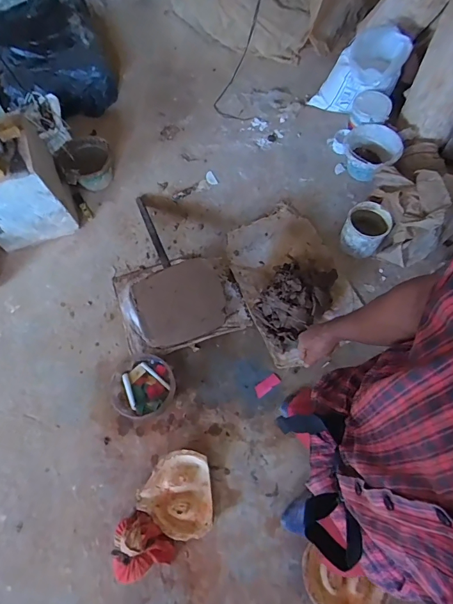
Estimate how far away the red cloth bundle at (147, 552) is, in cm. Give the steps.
Opposite edges: (114, 575), (174, 543)
Physical size ≈ 23.4 cm
Size in pixels = sqrt((174 - 114)^2 + (575 - 543)^2) = 68 px
Focal length ≈ 380 px
Distance from the camera = focal length * physical size / size in pixels = 380 * 23.4 / 68 = 130.8 cm
